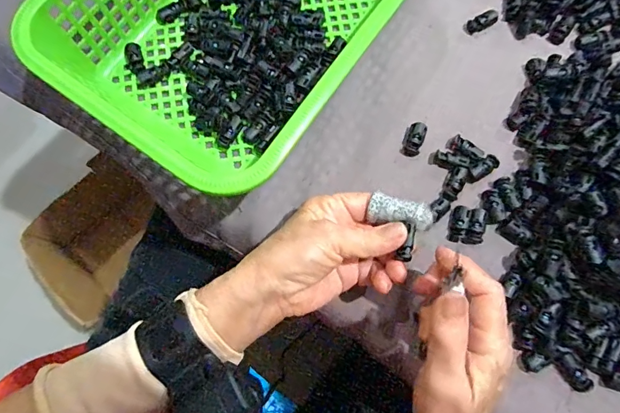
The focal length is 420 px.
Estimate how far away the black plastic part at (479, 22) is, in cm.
39.0
